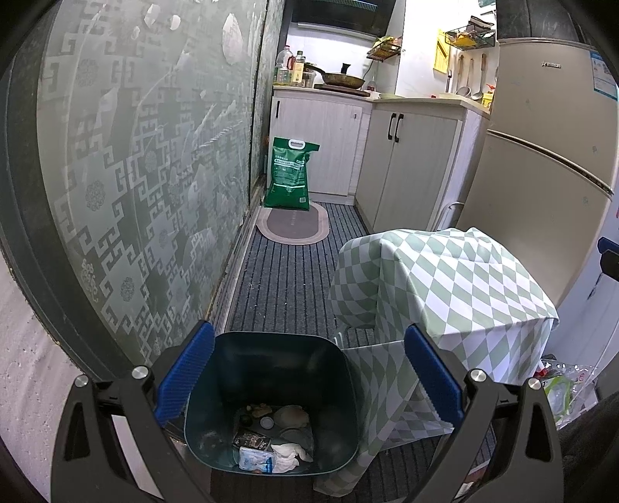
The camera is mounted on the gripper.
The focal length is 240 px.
Input: What is the Euclidean distance between pixel 369,413 and pixel 423,423 (millimeters)?
Output: 81 mm.
Input: What's the depth to pixel 303,218 (millimeters)?
Output: 1317 mm.
Input: Find the distance between pixel 462,305 and the camera. (Unit: millimeters)
Output: 220 mm.
Input: Pixel 423,423 — depth (millimeters)?
Output: 234 mm.
Input: Is it the case that pixel 129,153 lies farther from the camera than pixel 369,413?
Output: No.
Input: What's the depth to pixel 219,293 (millimeters)?
Output: 627 mm.
Input: Give me the range from the camera to pixel 123,360. (Unit: millimeters)
Output: 188 mm.
